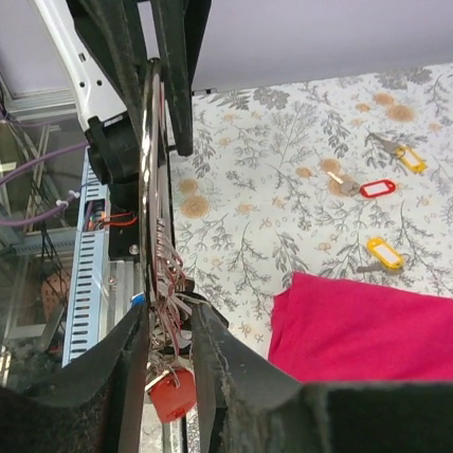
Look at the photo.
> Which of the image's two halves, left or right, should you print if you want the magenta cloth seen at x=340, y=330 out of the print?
left
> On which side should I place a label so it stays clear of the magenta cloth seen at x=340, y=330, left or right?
left
